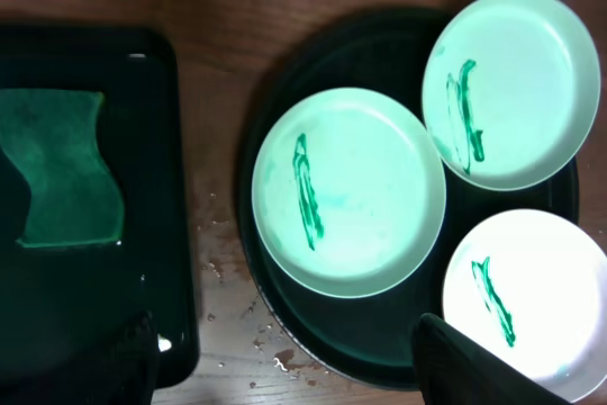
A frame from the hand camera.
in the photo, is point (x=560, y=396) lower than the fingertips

Yes

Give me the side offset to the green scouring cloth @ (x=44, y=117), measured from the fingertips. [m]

Left 0.173 m

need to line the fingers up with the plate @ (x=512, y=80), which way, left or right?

Right

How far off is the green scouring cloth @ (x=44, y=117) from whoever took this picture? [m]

0.259 m

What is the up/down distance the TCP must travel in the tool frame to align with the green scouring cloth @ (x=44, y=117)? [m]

Up 0.013 m

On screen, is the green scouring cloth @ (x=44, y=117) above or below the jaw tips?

Above

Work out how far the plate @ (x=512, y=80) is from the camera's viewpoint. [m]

0.364 m

